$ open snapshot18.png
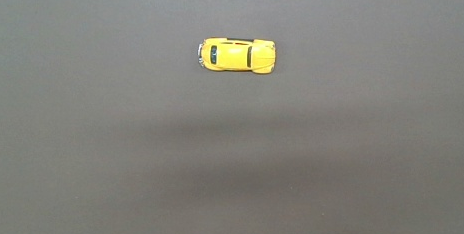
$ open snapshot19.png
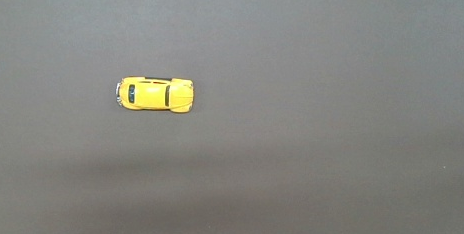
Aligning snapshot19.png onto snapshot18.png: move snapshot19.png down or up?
up
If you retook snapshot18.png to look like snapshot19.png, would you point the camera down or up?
up
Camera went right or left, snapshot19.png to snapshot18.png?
left
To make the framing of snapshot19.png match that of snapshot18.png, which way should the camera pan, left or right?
left
